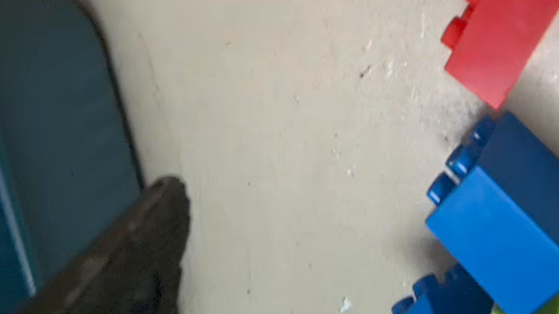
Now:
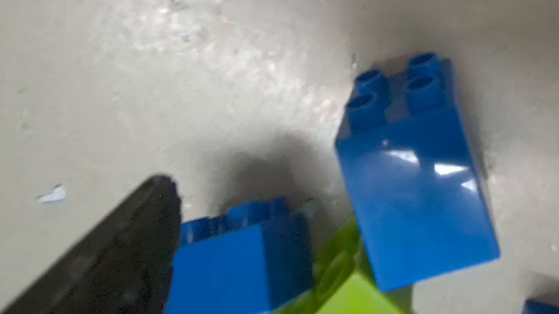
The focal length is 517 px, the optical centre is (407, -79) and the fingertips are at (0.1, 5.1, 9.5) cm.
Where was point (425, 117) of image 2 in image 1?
[466, 182]
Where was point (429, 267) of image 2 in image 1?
[539, 294]
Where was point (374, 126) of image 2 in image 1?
[445, 197]
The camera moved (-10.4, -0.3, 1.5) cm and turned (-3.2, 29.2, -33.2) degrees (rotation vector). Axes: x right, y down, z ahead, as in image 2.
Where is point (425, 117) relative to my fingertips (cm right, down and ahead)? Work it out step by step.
In image 1: (466, 182)
Lens distortion: small
With the camera's turn undone = (466, 182) rotated by (3.2, -29.2, 33.2) degrees = (36, 91)
Shift in x = 36 − 425 = -389 px
Pixels from centre = 36 − 407 = -371 px
Depth = (focal length × move right − pixels from centre × move ahead) ÷ shift = (517 × (-10.4) − (-371) × 1.5) ÷ (-389) = (-5376.8 − (-556.5)) ÷ (-389) = -4820.3 ÷ (-389) = 12.4 cm
Right of the camera ≈ 0.4 cm
Down from the camera ≈ 4.4 cm
From the fingertips = (right, down, depth) − fingertips = (0.4, 4.4, 12.4) − (0.1, 5.1, 9.5) = (0.3, -0.7, 2.9) cm
Between the fingers? no
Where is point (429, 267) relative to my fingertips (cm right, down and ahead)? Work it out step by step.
In image 1: (539, 294)
Lens distortion: small
With the camera's turn undone = (539, 294) rotated by (3.2, -29.2, 33.2) degrees = (47, 223)
Shift in x = 47 − 429 = -382 px
Pixels from centre = 47 − 407 = -360 px
Depth = (focal length × move right − pixels from centre × move ahead) ÷ shift = (517 × (-10.4) − (-360) × 1.5) ÷ (-382) = (-5376.8 − (-540)) ÷ (-382) = -4836.8 ÷ (-382) = 12.7 cm
Right of the camera ≈ 0.6 cm
Down from the camera ≈ 8.0 cm
From the fingertips = (right, down, depth) − fingertips = (0.6, 8.0, 12.7) − (0.1, 5.1, 9.5) = (0.5, 2.9, 3.2) cm
Between the fingers? no
